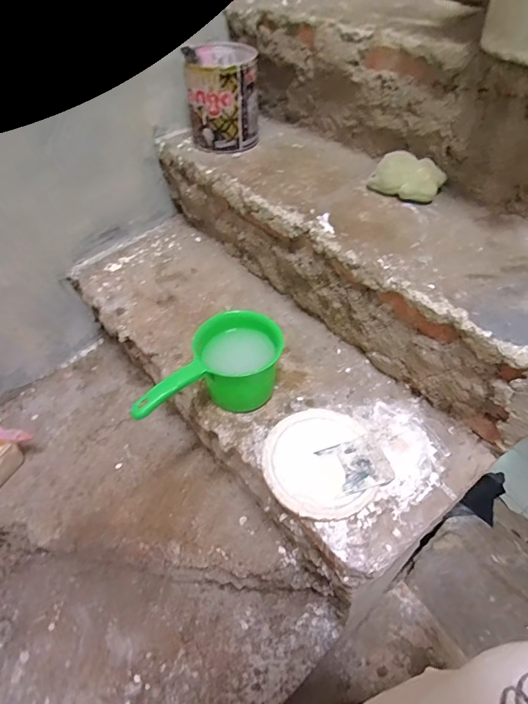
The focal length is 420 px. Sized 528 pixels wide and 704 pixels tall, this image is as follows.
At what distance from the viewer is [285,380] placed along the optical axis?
726 millimetres

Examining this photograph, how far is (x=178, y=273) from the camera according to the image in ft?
2.991

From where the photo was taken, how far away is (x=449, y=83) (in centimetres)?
61.3

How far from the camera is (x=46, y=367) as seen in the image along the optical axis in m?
1.002

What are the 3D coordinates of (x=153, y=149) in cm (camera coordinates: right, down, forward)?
(-24.1, -44.1, 90.5)

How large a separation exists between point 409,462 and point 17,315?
83.7 cm

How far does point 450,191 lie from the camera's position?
718 mm

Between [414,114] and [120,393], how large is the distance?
81.2cm

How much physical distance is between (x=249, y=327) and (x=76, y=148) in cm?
53.7

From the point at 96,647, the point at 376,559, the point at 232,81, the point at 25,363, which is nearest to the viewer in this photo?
the point at 376,559

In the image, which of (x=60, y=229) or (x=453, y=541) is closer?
(x=60, y=229)

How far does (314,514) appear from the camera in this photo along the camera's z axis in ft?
1.843

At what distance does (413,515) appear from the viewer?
57.1 centimetres

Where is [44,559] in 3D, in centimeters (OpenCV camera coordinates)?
(-46.0, 43.5, 87.1)

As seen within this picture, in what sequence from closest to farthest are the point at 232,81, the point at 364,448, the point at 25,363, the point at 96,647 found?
the point at 364,448
the point at 232,81
the point at 96,647
the point at 25,363

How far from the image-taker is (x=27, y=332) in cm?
93.1

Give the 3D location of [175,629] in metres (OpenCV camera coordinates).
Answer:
(-0.177, 0.554, 0.828)

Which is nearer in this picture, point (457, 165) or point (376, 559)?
point (376, 559)

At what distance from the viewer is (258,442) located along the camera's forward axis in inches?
25.54

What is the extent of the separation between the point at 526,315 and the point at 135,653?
0.902 m

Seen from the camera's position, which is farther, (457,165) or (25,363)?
(25,363)

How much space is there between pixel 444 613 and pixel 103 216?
53.31 inches

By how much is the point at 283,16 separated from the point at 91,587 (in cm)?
118.0
